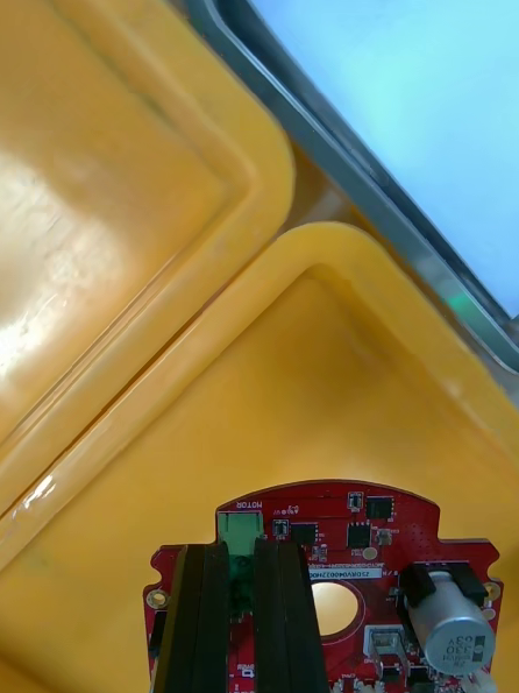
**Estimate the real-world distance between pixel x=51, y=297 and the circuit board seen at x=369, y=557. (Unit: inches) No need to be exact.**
7 in

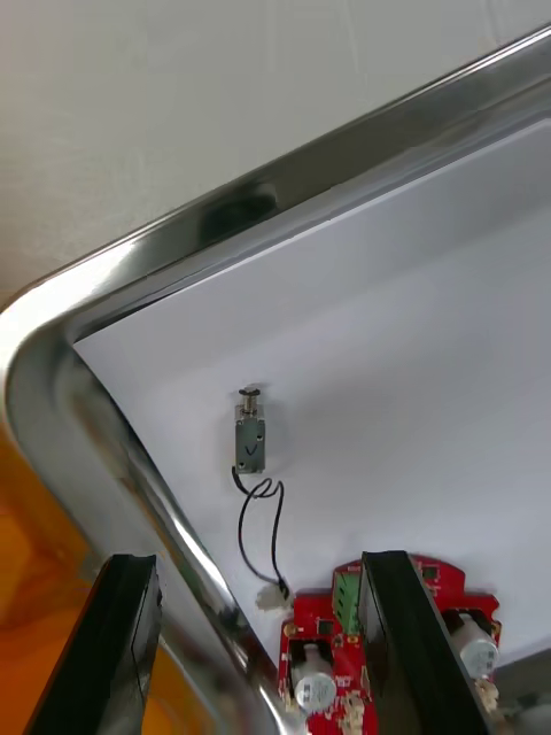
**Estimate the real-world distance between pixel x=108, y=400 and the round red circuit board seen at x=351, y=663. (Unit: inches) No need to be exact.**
6 in

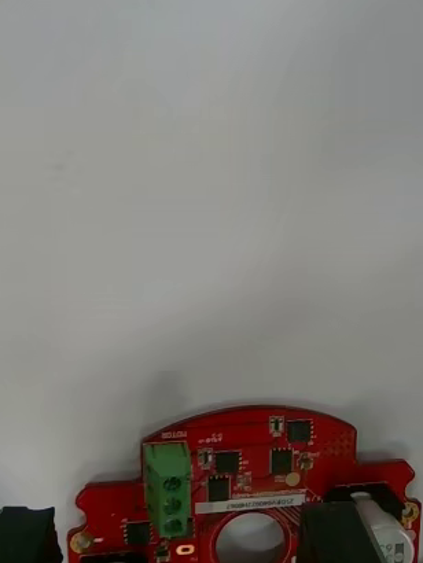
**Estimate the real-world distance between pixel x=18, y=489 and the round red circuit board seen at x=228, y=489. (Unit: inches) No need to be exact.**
2 in

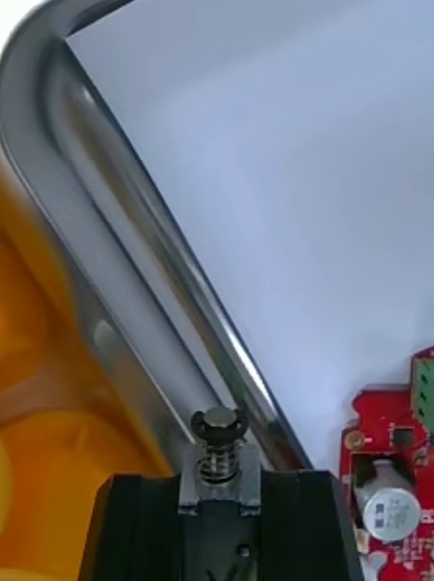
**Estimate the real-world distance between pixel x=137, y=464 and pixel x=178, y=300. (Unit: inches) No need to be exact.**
2 in

